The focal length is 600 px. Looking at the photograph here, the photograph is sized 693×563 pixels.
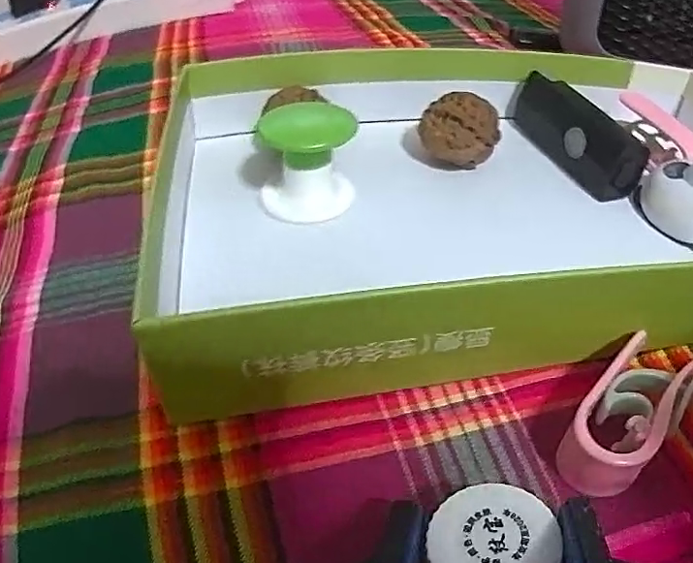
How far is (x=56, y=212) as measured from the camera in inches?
8.41

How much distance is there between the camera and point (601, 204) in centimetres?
21.3

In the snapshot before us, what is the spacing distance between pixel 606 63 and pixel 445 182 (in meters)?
0.106

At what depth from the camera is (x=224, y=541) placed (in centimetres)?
12.2

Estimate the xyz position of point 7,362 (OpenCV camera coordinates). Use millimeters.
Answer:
(-106, 20, 161)

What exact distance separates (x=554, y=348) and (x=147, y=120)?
21.3 cm

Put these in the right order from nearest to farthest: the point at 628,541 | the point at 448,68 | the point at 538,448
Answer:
the point at 628,541
the point at 538,448
the point at 448,68

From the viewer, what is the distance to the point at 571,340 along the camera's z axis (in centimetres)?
14.5

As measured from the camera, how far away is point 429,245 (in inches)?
7.57

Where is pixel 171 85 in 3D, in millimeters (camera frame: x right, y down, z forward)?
(-95, -103, 294)

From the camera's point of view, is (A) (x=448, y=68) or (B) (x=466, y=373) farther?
(A) (x=448, y=68)

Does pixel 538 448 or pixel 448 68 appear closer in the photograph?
pixel 538 448

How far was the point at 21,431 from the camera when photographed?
0.143 m

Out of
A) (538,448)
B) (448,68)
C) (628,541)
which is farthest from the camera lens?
(448,68)

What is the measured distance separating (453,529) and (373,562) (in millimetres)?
19

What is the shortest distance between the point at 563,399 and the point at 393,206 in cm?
9.3

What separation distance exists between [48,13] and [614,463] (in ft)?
1.441

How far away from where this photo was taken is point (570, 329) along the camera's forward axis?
0.462 ft

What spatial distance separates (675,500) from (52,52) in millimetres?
435

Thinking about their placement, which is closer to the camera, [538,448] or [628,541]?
[628,541]

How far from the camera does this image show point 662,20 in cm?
28.3

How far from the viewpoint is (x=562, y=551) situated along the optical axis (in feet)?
0.317

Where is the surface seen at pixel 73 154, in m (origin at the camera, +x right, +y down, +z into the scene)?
(-0.124, -0.059, 0.245)
